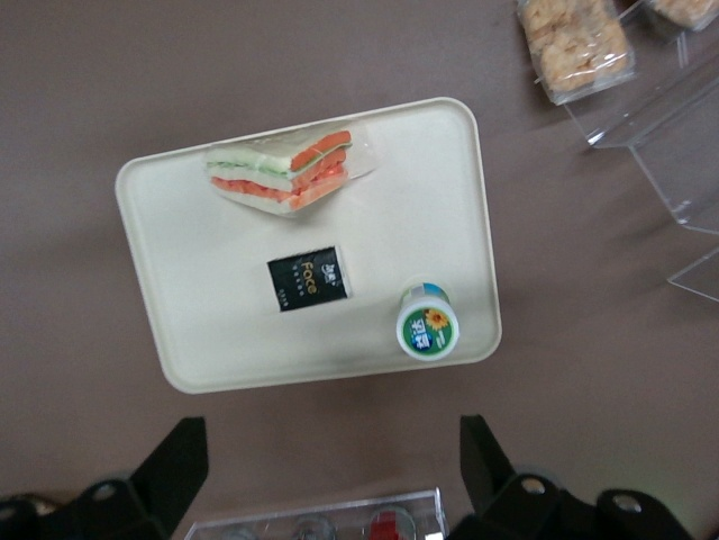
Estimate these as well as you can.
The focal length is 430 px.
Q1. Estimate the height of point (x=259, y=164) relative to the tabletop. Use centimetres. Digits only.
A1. 9

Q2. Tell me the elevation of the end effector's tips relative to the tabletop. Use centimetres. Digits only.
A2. 30

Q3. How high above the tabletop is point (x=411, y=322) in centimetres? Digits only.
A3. 8

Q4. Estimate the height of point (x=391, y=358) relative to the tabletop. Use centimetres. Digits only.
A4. 0

